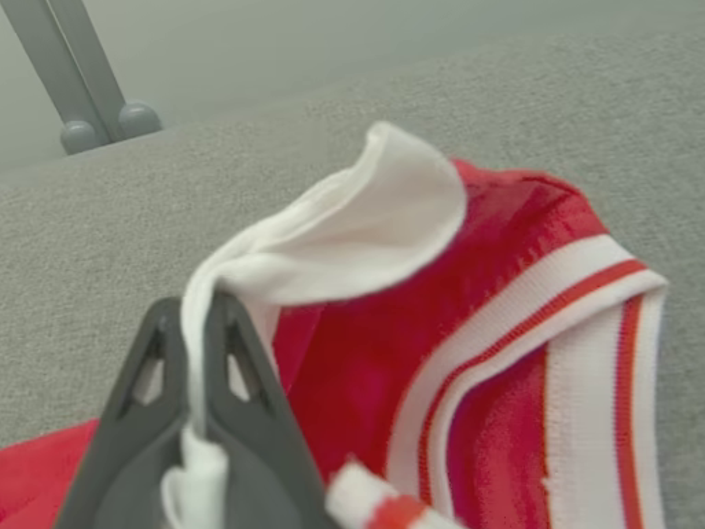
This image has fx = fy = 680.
- farther from lens, pixel [136, 465] or pixel [638, 70]: pixel [638, 70]
- camera-nearest of pixel [283, 29] and pixel [114, 499]: pixel [114, 499]
- shallower of pixel [109, 100] and pixel [112, 293]: pixel [112, 293]
- depth of pixel [462, 6] (cm): 61.3
- point-to-point distance pixel [136, 465]–pixel [462, 6] (cm): 60.3
